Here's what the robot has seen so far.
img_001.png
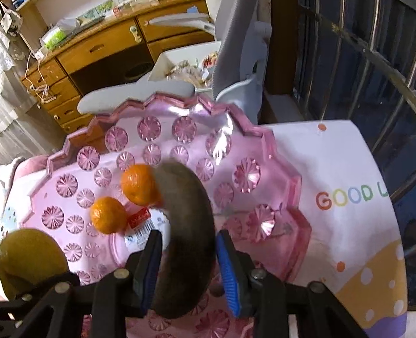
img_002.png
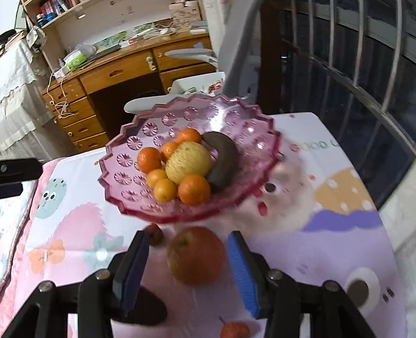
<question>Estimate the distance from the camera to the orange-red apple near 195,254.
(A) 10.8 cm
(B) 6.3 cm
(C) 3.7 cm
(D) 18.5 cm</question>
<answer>(D) 18.5 cm</answer>
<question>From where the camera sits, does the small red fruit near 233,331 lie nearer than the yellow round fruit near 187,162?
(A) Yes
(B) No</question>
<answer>(A) Yes</answer>
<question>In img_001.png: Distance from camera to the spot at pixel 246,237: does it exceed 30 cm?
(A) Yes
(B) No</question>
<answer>(B) No</answer>
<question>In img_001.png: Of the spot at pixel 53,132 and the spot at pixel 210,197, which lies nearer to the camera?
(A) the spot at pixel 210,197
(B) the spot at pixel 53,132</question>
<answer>(A) the spot at pixel 210,197</answer>
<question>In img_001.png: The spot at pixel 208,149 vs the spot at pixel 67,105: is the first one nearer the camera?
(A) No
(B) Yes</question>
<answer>(B) Yes</answer>
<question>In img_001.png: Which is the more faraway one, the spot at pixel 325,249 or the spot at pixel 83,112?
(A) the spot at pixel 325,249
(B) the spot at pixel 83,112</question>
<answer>(B) the spot at pixel 83,112</answer>
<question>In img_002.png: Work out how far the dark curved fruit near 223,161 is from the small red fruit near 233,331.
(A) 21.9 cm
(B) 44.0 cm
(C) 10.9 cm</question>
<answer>(A) 21.9 cm</answer>
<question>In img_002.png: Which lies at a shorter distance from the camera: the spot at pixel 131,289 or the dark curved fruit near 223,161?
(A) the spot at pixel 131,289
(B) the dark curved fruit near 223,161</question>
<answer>(A) the spot at pixel 131,289</answer>
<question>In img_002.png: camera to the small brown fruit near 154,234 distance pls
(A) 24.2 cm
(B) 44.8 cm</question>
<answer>(A) 24.2 cm</answer>
